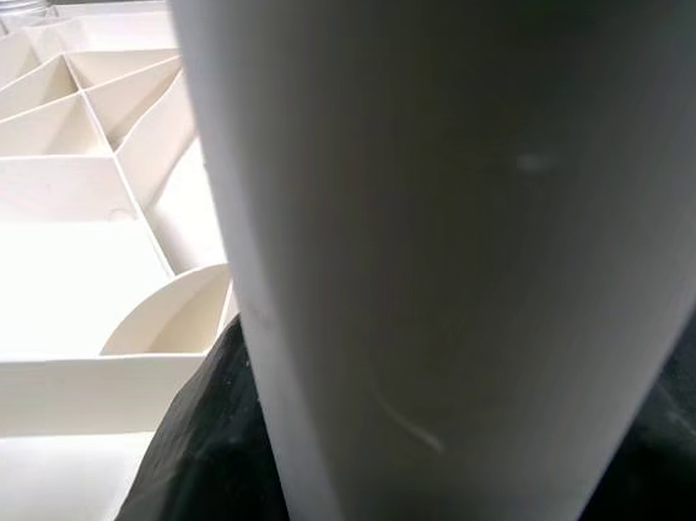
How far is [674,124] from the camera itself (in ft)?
0.148

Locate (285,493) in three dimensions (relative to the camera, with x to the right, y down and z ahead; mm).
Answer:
(-8, 29, 64)

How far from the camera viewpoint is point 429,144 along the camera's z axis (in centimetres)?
4.6

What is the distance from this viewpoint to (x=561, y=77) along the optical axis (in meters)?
0.043

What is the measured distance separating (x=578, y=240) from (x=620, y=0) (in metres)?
0.022

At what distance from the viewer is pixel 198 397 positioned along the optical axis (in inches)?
2.44

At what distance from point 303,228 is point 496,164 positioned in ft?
0.071

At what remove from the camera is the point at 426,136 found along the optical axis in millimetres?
46

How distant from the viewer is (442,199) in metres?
0.048

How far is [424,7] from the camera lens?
42 millimetres

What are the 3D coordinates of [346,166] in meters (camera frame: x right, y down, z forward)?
(0.000, -0.010, 0.050)

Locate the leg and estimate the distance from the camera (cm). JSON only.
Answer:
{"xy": [459, 253], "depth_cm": 5.0}

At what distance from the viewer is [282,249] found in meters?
0.057

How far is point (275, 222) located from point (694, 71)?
0.044 m

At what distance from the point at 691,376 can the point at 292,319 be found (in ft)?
0.160
